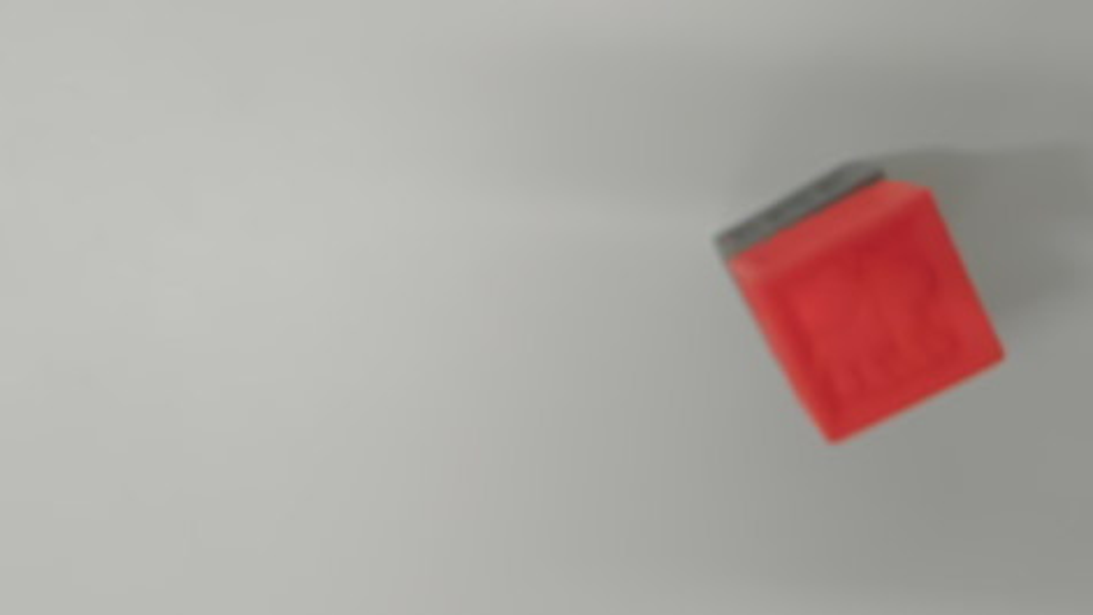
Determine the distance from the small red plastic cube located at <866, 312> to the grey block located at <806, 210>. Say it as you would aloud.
sixty millimetres
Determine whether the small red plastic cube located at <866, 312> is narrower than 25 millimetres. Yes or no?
no
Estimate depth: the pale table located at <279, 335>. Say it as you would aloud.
four hundred forty-two millimetres
